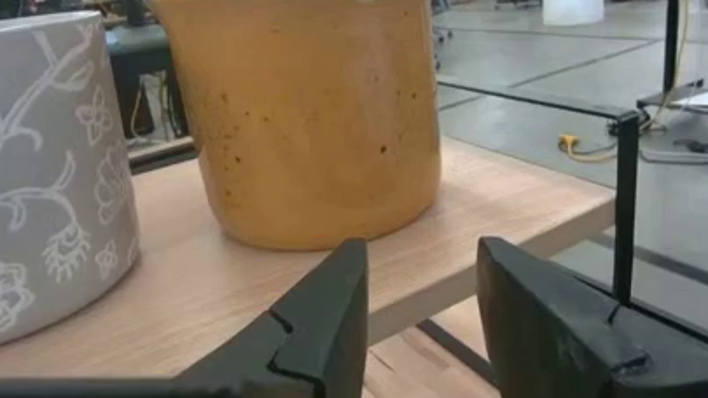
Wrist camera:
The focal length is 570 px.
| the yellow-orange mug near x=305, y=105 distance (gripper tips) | 9.2 centimetres |
